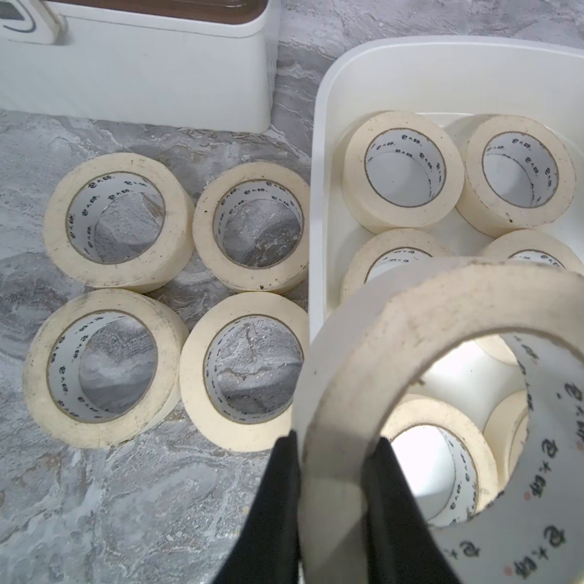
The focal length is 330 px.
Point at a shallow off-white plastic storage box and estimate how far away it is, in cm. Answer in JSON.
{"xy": [139, 67], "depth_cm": 26.1}
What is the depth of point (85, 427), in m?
0.241
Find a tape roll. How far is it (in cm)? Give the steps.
Pixel: (106, 177)
Endpoints: (44, 221), (190, 223)
Apparent size = √((190 - 44)² + (223 - 221)²) = 146 px
True size ≈ 11.8 cm
Distance = focal length × true size / apparent size = 330 × 11.8 / 146 = 26.7 cm
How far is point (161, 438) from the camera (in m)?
0.276
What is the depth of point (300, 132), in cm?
35.6
